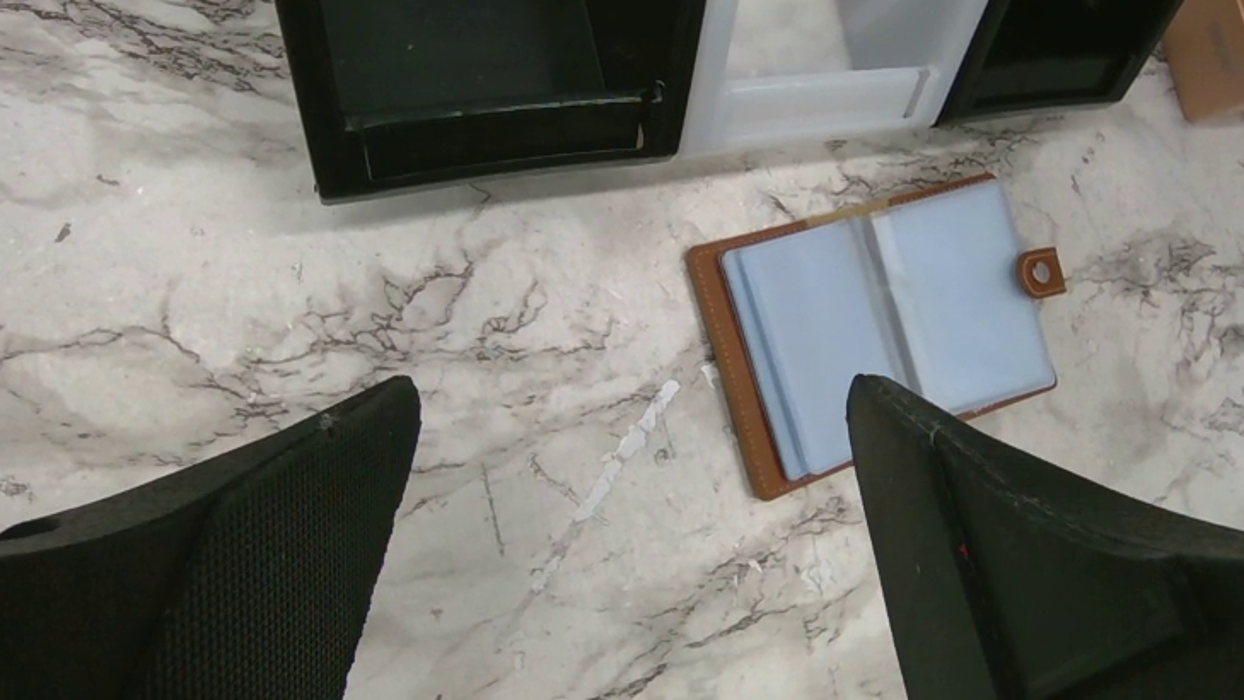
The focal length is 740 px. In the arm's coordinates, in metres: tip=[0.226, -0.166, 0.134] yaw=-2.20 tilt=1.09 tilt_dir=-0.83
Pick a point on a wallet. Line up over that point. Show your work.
Wallet: at (886, 289)
Going straight down, the gripper lands at: (519, 408)
Offset right in the image: about 0.153 m
Offset up in the image: about 0.051 m
Image right, in the arm's axes = (cos(yaw), sin(yaw)) = (cos(-2.20), sin(-2.20)) = (-0.589, -0.808)
Image up, in the arm's axes = (-sin(yaw), cos(yaw)) = (0.808, -0.589)
Move = offset right * image right + offset up * image up = 0.153 * (-0.589, -0.808) + 0.051 * (0.808, -0.589) = (-0.049, -0.154) m
Goal = tip + move = (0.226, -0.166) + (-0.049, -0.154) = (0.177, -0.320) m
Distance to move = sqrt((-0.049)^2 + (-0.154)^2) = 0.162 m
Already lined up (within 0.02 m)? 0.162 >= 0.02, so no
